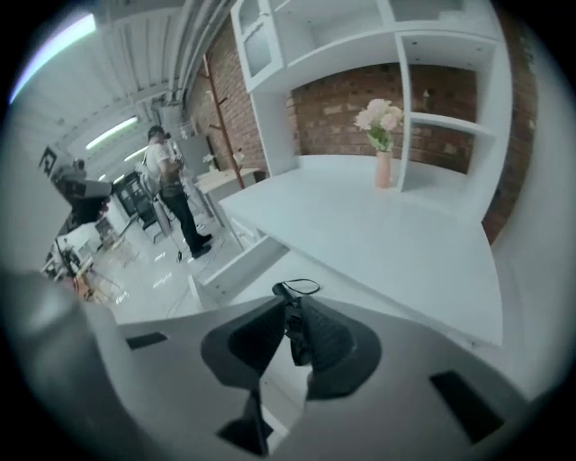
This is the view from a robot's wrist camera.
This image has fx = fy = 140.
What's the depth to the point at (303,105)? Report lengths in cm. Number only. 68.0
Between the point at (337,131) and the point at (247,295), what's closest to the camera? point at (247,295)
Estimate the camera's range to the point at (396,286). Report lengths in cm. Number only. 17.9
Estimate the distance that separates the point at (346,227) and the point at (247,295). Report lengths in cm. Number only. 31.9
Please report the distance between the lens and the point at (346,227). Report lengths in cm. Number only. 31.5
